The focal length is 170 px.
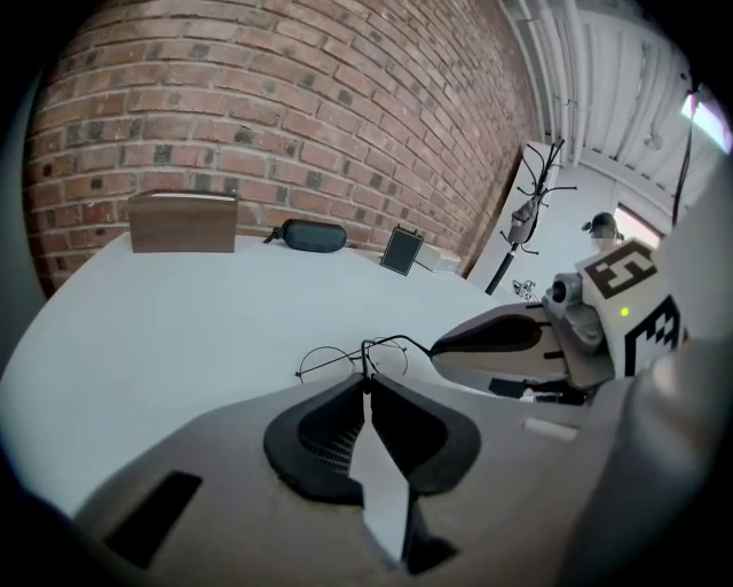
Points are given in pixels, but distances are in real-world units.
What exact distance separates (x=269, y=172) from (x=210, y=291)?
12.09 inches

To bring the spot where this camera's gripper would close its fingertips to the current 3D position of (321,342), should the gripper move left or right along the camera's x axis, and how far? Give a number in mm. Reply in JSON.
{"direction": "left", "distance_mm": 61}

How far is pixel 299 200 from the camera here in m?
0.399

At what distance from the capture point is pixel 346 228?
52.8cm

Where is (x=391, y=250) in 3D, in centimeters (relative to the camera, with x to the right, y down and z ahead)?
(6.8, -10.9, 47.1)

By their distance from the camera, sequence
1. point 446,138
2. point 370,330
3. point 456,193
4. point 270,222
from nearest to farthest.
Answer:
1. point 370,330
2. point 270,222
3. point 446,138
4. point 456,193

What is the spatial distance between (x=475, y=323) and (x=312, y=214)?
0.457m

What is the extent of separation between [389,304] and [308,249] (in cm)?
23.1

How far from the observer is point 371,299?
1.030ft

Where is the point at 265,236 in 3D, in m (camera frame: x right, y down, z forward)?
(-0.261, -0.136, 0.397)

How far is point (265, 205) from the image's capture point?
358 mm

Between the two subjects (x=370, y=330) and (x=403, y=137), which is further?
(x=403, y=137)

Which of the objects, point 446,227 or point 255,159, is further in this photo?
point 446,227

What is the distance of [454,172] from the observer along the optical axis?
650mm

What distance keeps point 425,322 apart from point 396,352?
0.117m

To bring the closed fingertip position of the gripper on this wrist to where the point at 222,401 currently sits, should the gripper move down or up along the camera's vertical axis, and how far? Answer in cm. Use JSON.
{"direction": "down", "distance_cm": 3.4}

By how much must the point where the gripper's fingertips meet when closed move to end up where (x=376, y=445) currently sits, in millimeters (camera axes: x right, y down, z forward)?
(0, 79, 7)

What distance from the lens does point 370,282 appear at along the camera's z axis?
1.229 ft

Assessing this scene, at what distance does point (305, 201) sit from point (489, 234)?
1.423 metres

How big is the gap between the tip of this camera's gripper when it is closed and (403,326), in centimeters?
17.7

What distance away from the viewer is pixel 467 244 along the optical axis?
3.705 ft

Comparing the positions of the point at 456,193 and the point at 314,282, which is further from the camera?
the point at 456,193

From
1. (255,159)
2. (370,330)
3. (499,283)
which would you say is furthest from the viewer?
(499,283)

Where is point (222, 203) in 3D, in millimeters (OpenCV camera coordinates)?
(-237, -142, 218)

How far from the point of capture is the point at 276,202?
0.369 meters

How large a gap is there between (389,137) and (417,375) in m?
0.608

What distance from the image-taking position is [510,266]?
1156 mm
